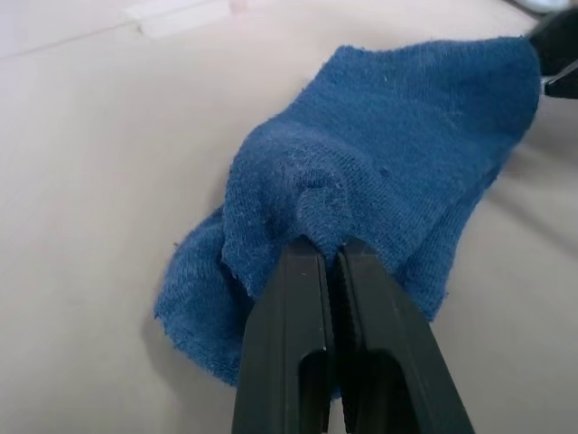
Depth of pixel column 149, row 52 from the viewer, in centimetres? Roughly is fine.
Maybe 21 centimetres.
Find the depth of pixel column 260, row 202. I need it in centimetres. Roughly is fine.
It's roughly 11 centimetres from the lens.
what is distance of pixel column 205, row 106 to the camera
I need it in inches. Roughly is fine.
Roughly 7 inches from the viewpoint.
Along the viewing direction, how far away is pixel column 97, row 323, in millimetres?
Depth: 108 millimetres.
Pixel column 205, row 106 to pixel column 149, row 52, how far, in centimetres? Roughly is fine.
7 centimetres or so.
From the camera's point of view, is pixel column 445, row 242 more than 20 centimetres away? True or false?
false
